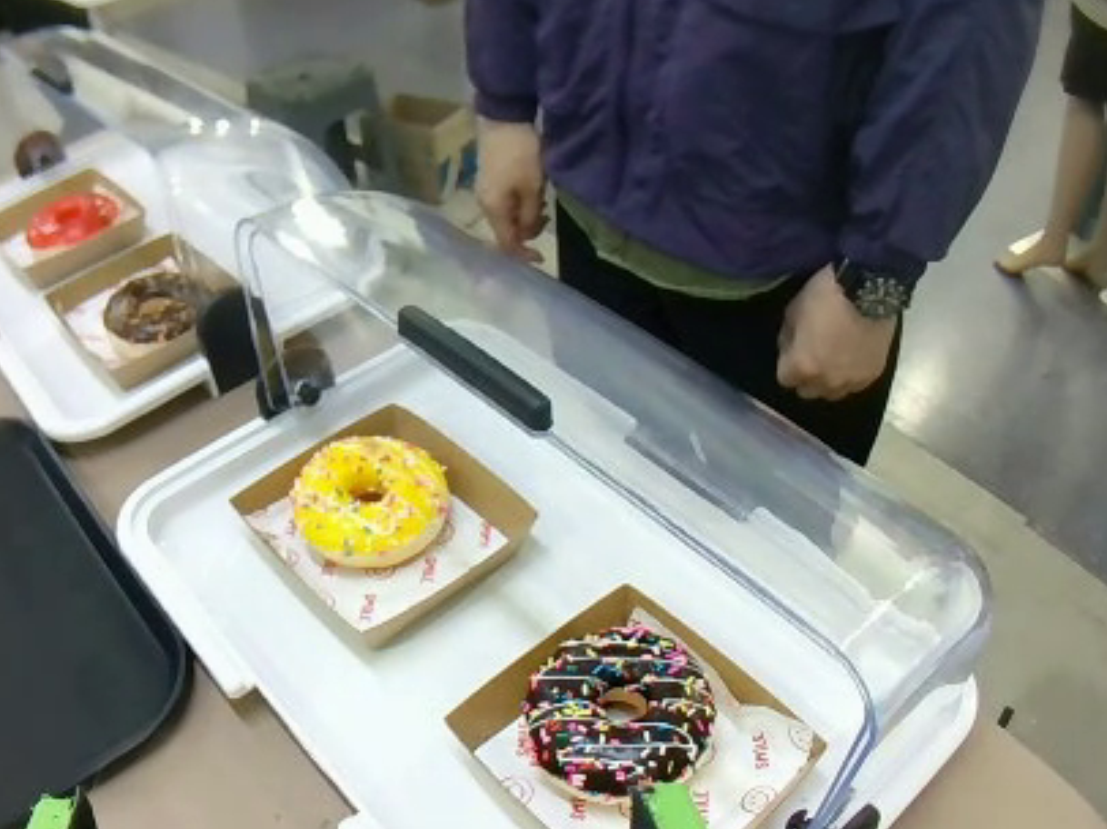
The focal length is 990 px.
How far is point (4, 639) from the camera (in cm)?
57.7
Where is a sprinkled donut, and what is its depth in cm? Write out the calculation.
Pixel: (623, 704)
Opposite edges: (530, 739), (710, 685)
Size in the image = √((710 - 530)² + (739 - 685)²) = 188 px
Physical size ≈ 9.1 cm
Distance from the camera = focal length · physical size / size in the image = 990 · 9.1 / 188 = 47.9 cm
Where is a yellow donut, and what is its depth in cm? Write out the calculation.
Pixel: (366, 494)
Opposite edges: (293, 503), (448, 503)
Size in the image = 448 - 293 = 155 px
Physical size ≈ 9.1 cm
Distance from the camera = focal length · physical size / size in the image = 990 · 9.1 / 155 = 58.1 cm
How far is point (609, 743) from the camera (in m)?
0.450
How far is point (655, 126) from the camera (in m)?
0.668
